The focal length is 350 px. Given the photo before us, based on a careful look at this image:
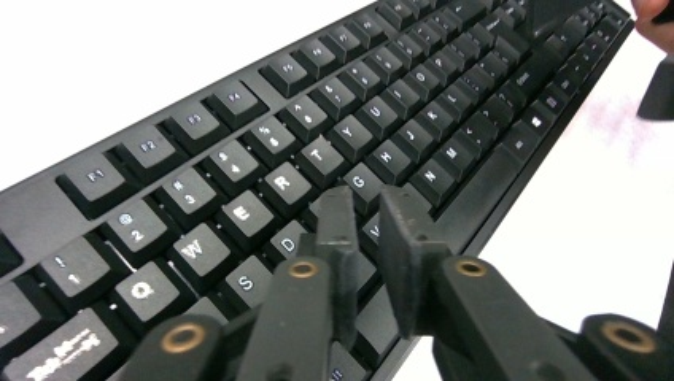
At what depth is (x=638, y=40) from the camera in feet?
0.99

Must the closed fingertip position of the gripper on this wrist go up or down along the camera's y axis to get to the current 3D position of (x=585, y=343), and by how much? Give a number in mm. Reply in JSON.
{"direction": "down", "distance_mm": 18}

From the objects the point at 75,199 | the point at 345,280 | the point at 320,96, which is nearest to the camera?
the point at 345,280

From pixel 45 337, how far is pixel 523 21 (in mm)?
292

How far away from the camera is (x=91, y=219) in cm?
10.8

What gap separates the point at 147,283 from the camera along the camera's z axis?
10.2 cm

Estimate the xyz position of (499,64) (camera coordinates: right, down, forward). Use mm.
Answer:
(94, -73, 199)

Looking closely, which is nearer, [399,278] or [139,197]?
[399,278]

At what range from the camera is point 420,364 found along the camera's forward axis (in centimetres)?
13.0

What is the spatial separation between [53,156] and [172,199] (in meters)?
0.06

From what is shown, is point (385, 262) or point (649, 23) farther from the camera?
point (649, 23)

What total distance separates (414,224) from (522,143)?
0.408ft

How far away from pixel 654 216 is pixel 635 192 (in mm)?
17

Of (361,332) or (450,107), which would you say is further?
(450,107)

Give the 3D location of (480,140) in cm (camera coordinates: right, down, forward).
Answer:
(7.0, -2.4, 16.7)

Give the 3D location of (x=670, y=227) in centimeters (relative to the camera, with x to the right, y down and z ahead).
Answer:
(19.9, 2.2, 20.5)

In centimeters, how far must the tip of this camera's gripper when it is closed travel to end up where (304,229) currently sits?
2.5

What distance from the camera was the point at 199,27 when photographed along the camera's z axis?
0.18m

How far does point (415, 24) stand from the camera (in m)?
0.20

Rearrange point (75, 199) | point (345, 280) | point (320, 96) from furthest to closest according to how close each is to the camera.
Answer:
1. point (320, 96)
2. point (75, 199)
3. point (345, 280)

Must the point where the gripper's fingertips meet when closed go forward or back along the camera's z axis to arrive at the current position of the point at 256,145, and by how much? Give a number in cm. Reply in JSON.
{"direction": "forward", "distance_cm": 2.0}

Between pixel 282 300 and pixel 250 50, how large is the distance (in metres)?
0.16

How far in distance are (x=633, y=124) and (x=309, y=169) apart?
0.820 feet

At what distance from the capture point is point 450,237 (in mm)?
136

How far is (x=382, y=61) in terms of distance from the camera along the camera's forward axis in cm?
17.1

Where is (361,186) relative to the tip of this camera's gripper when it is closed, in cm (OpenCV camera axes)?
(0.0, -0.9, 2.3)

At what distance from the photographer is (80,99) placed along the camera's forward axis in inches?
5.71
